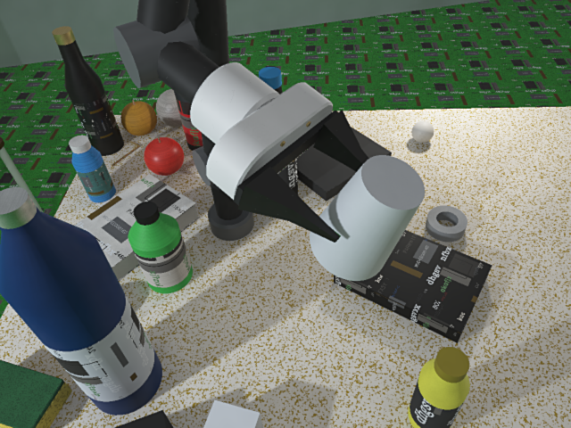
Operator: camera to the bottle at 160,249 distance pls
(Unit: millimetres) Tell me briefly.
Robot: Depth: 607 millimeters.
Operator: camera to point 109,384 distance pls
(Unit: millimetres) Tell me briefly.
Robot: Depth: 503 millimeters.
Operator: camera to point 467,305 distance pls
(Unit: millimetres) Tell me briefly.
Robot: Depth: 607 millimeters.
Operator: camera to point 245,154 distance pls
(Unit: millimetres) Tell me briefly.
Robot: Depth: 343 millimeters.
Operator: camera to point 278,145 distance pls
(Unit: millimetres) Tell me briefly.
Robot: Depth: 361 millimeters.
Operator: camera to point 434,365 distance pls
(Unit: millimetres) Tell me briefly.
Robot: Depth: 455 millimeters.
Operator: What's the camera's distance to point 459,353? (Unit: millimetres) Tell me briefly.
Robot: Estimated at 448 millimeters.
